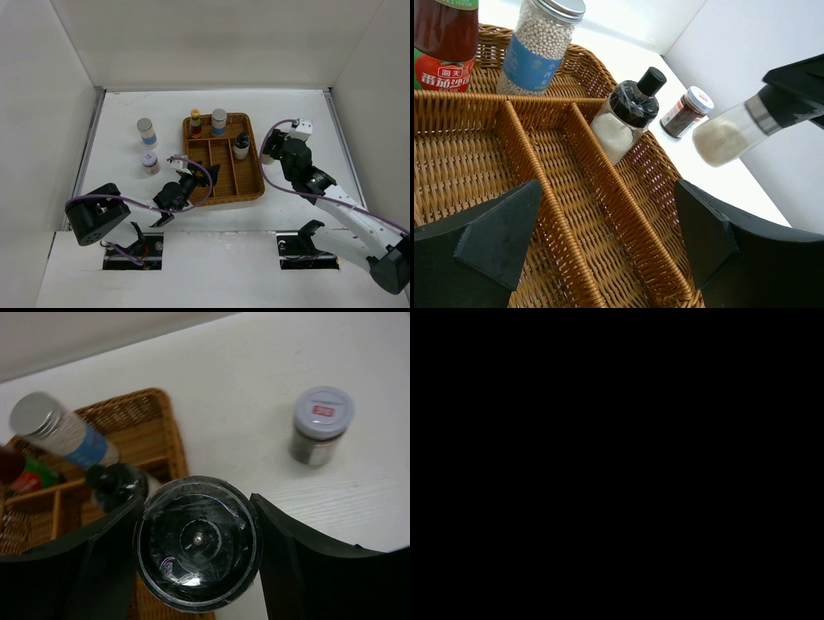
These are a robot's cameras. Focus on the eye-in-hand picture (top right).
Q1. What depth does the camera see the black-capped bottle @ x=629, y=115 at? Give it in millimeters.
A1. 278mm

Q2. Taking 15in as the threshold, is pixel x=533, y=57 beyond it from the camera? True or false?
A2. False

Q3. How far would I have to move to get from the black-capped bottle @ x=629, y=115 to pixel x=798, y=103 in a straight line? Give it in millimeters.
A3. 170mm

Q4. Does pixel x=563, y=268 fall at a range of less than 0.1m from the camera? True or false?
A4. False

